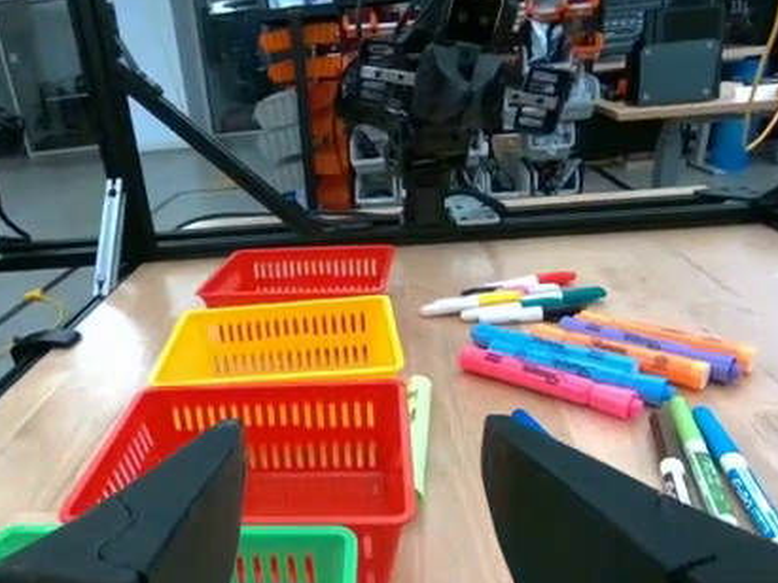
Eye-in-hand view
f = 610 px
Which is nearer the gripper, the orange marker at (672, 368) or the green marker at (707, 477)?
green marker

Distance from the end of the fingers to the purple marker at (724, 364), please. (Unit: centimetres) A rough figure will do. Digits only.
38

